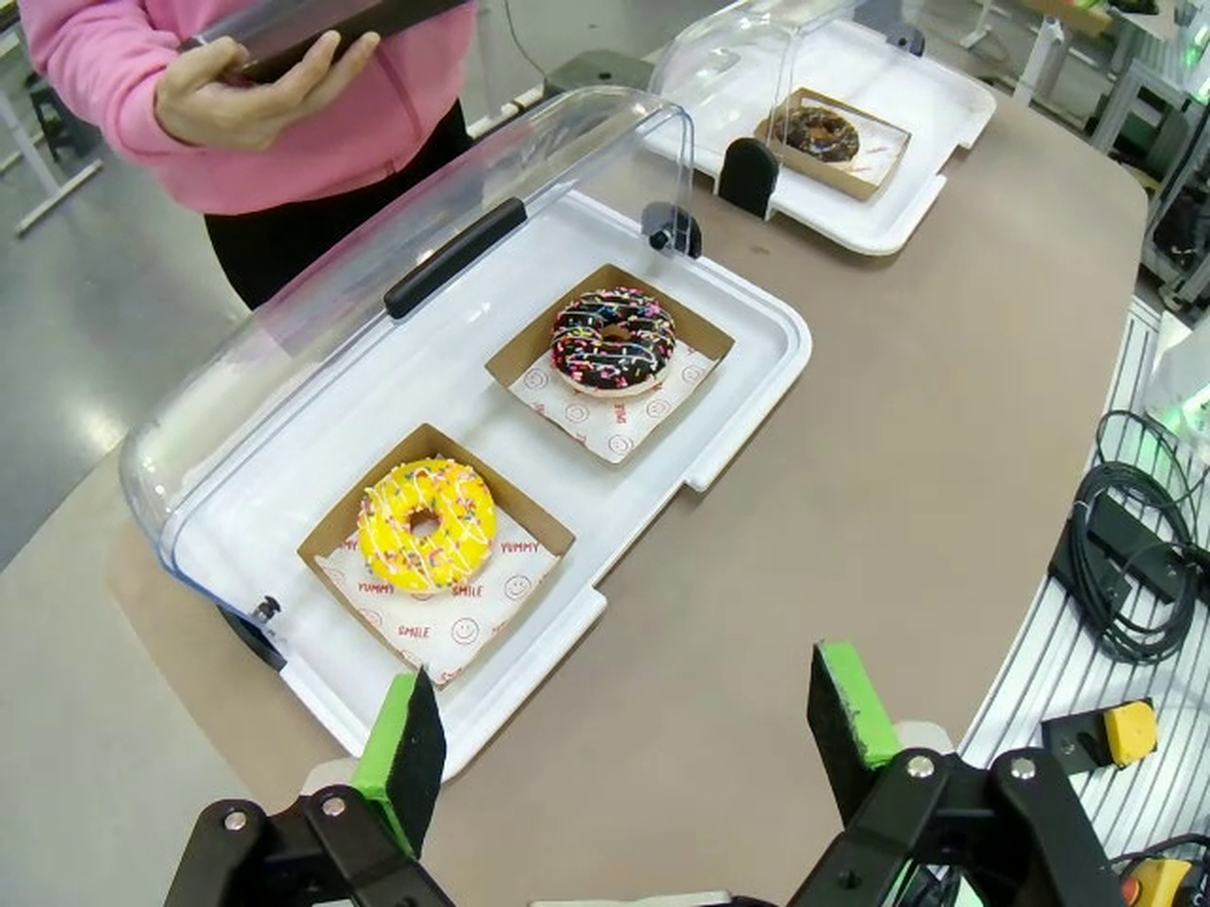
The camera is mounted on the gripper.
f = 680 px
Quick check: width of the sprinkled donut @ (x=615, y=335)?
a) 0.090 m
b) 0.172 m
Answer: a)
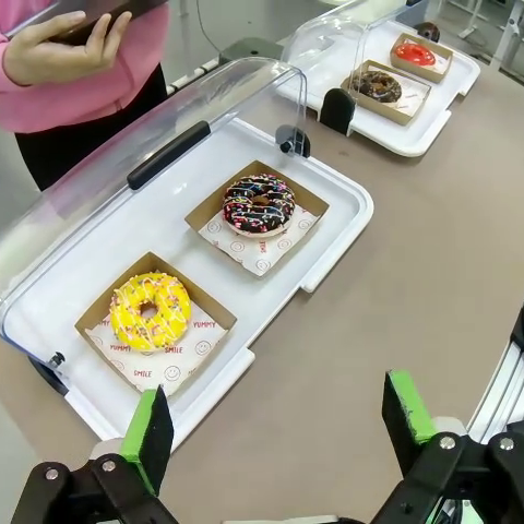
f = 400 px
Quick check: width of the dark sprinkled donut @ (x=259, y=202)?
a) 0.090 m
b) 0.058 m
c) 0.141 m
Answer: a)
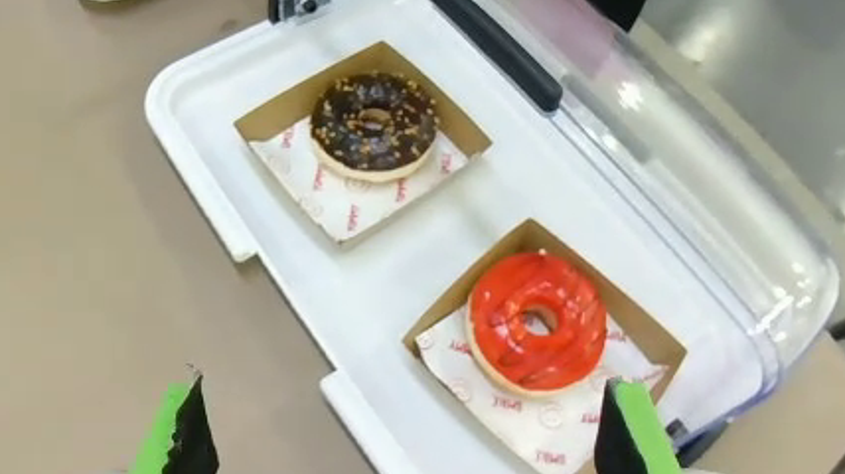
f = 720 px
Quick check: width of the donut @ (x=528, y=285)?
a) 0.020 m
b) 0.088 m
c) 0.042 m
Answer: b)
